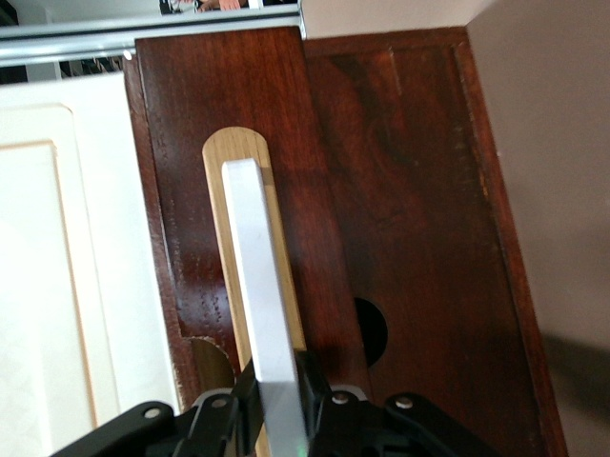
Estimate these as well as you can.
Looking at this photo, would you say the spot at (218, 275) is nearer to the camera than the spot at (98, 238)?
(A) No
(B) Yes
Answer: B
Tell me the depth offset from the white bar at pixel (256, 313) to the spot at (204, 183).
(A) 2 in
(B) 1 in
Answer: B
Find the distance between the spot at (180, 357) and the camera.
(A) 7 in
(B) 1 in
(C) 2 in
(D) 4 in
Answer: A
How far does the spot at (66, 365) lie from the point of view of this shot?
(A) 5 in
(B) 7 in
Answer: B
